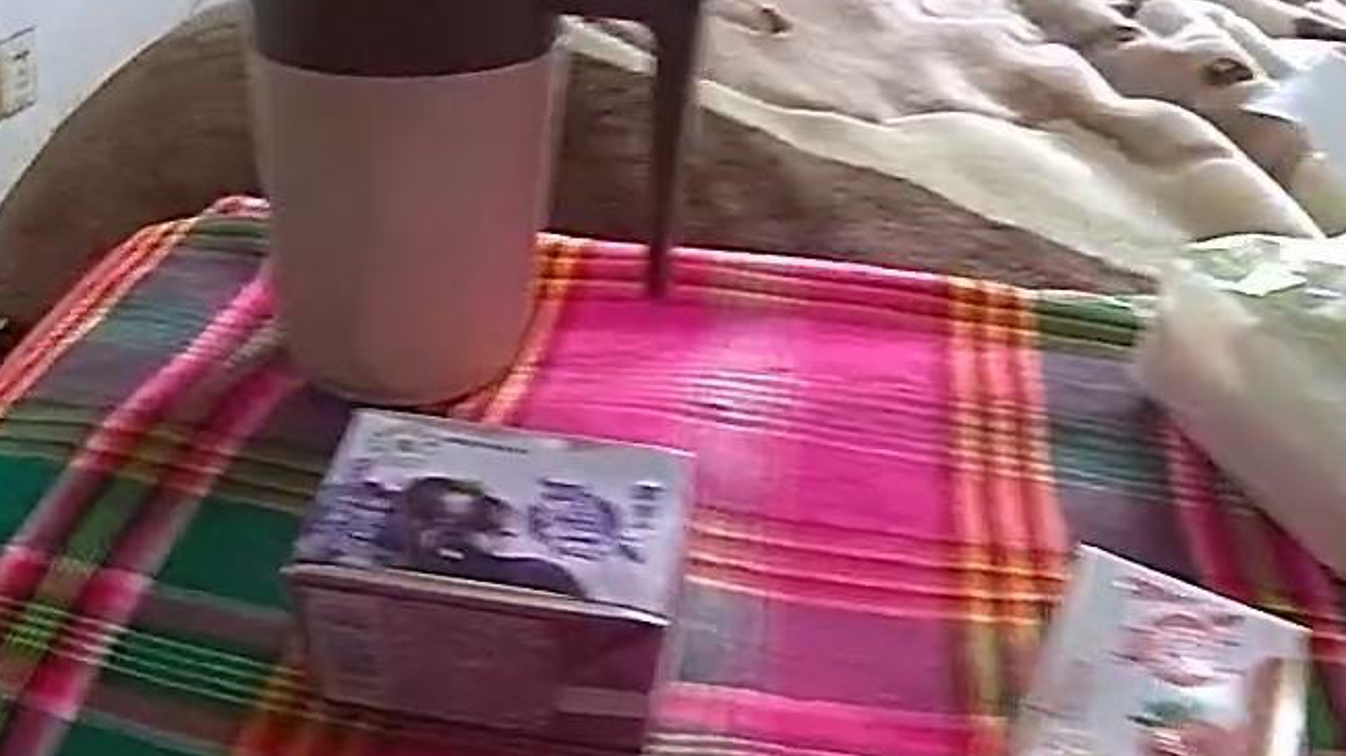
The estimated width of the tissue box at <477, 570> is 7 cm.
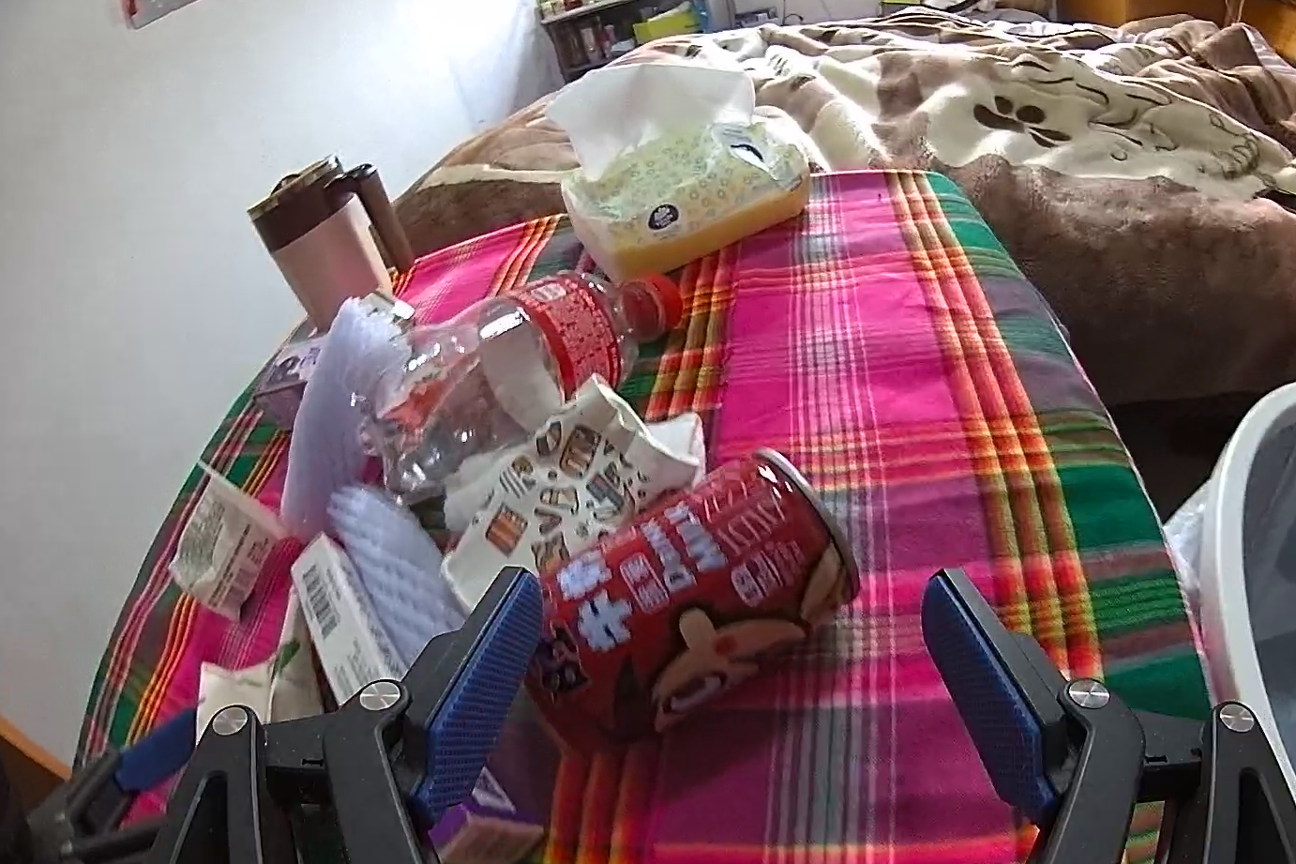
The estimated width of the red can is 5 cm.
